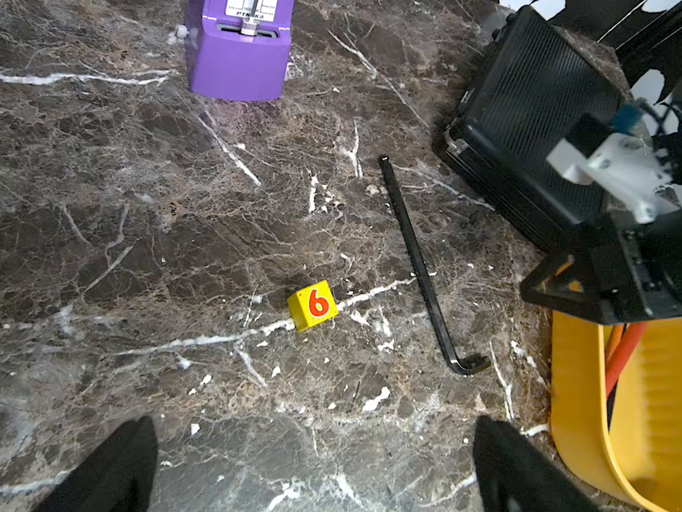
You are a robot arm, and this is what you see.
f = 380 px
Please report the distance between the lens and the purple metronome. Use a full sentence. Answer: The distance from the camera to the purple metronome is 30 cm.
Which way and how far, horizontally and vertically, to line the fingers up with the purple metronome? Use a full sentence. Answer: To point right at the purple metronome, I need to shift 6 cm left and 10 cm up.
